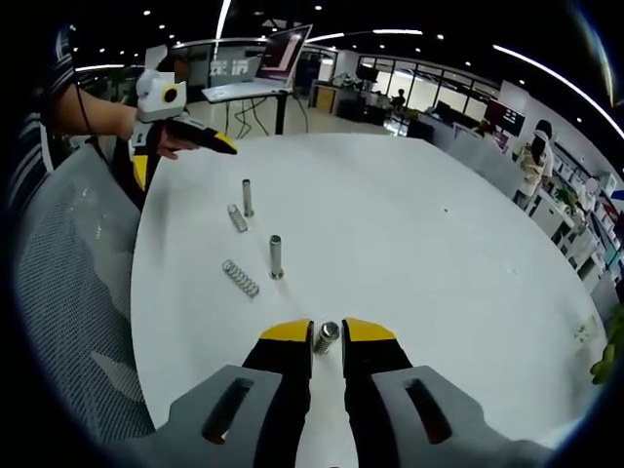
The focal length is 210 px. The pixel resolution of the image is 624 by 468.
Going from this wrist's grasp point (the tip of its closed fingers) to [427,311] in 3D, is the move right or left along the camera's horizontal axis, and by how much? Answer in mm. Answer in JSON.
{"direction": "right", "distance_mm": 129}

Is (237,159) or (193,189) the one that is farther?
(237,159)

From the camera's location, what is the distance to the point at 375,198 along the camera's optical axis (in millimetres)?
396

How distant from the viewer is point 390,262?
272mm

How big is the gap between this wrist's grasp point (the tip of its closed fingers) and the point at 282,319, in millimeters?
84

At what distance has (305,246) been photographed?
0.901ft

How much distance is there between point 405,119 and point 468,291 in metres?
5.312

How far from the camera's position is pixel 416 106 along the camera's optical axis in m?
4.214

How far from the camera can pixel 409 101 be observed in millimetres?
4320

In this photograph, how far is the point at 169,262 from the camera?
0.215m

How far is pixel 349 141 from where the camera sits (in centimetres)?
66.4

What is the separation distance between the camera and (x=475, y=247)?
33.0 cm

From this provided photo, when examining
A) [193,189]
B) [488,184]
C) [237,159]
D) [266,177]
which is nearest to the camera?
[193,189]

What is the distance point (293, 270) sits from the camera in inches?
9.51

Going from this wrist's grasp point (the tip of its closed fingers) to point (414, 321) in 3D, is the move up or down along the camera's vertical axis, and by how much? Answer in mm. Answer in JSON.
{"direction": "down", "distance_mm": 41}

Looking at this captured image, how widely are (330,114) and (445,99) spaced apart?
2961mm

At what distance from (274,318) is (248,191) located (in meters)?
0.176

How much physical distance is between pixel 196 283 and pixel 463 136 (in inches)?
51.22

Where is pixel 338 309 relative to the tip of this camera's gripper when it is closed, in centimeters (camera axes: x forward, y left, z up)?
(8.5, -1.6, -2.1)

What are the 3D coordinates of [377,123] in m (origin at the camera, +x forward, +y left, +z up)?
(4.287, -1.373, 2.582)

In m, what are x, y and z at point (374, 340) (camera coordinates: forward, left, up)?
(0.080, -0.024, -0.048)

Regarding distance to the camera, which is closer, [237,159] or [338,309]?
[338,309]

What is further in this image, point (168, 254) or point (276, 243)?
point (168, 254)

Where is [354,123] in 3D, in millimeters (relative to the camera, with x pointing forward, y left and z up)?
(4100, -767, 2418)

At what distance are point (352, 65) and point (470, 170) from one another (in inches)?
222.65

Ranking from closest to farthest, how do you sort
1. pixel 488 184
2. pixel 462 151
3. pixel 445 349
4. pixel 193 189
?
pixel 445 349 < pixel 193 189 < pixel 488 184 < pixel 462 151

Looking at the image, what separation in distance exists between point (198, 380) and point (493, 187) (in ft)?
3.731
